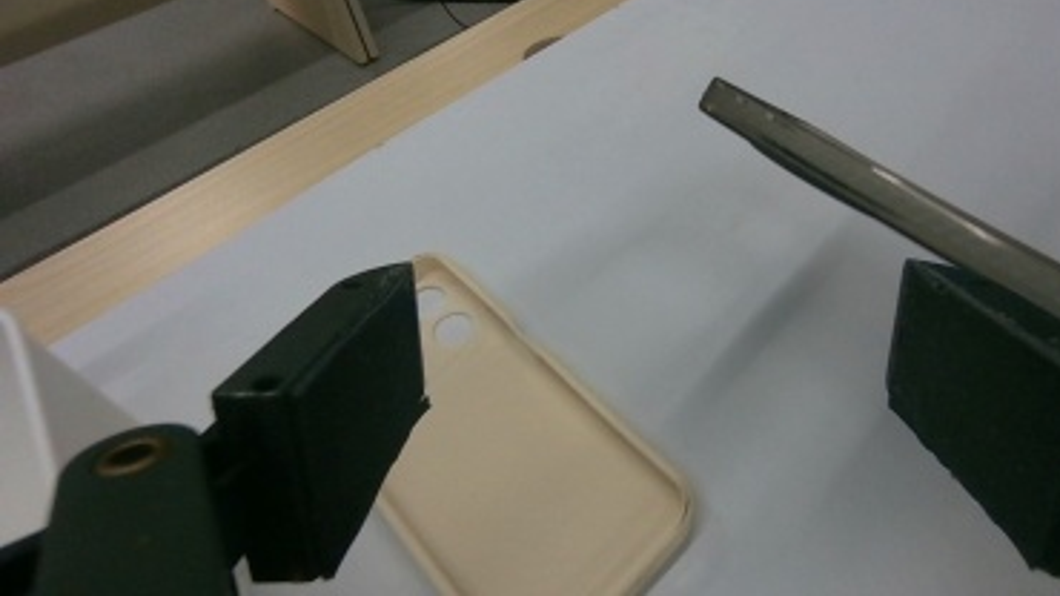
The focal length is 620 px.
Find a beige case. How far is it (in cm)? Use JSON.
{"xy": [537, 505], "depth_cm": 21.8}
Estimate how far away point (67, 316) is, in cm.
32.4
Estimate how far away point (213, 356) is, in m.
0.27
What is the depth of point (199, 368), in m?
0.27
